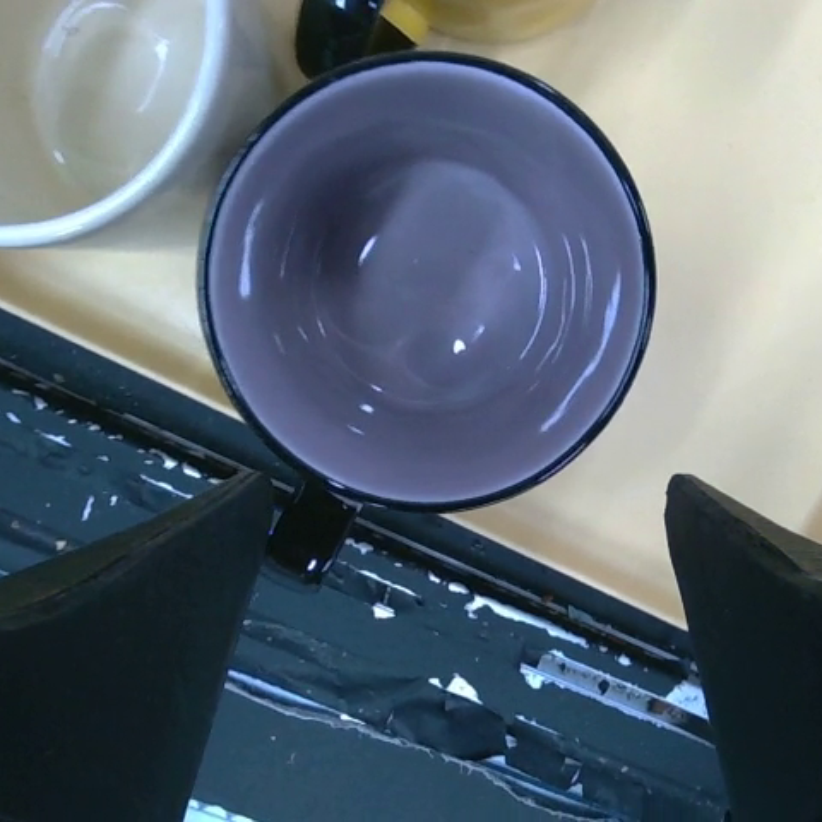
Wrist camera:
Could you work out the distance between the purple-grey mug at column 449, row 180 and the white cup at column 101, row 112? approximately 114 millimeters
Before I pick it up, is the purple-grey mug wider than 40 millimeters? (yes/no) yes
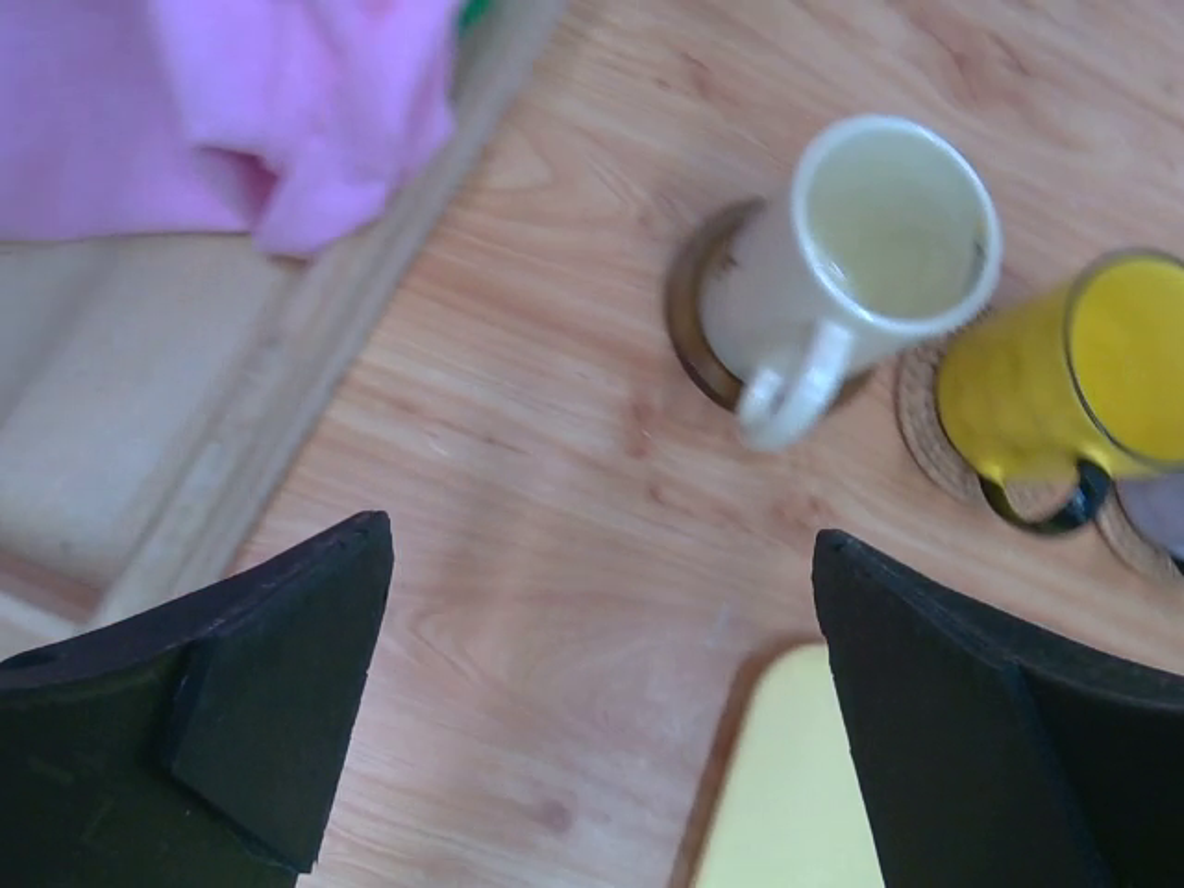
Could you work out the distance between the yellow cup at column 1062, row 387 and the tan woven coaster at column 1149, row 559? approximately 163 millimeters
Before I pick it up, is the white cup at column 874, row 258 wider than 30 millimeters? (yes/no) yes
